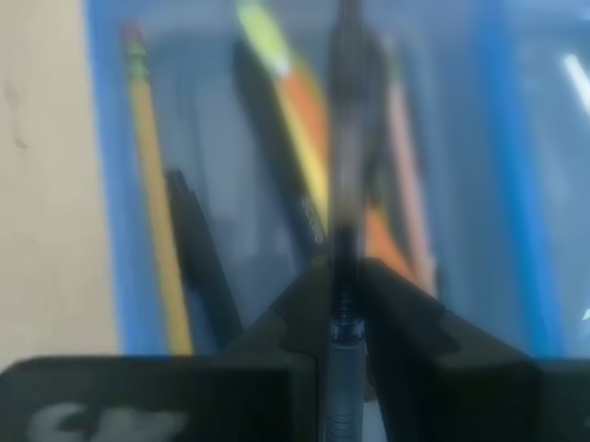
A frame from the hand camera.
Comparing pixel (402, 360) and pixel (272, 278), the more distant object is pixel (272, 278).
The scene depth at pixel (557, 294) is 18.9 centimeters.
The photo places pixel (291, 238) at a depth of 15.9 centimeters.
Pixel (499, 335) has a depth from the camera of 17.6 centimeters.
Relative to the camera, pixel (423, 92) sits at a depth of 17.7 centimeters.
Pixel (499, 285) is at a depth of 17.9 centimeters.
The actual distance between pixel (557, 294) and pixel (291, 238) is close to 13.5 centimeters.
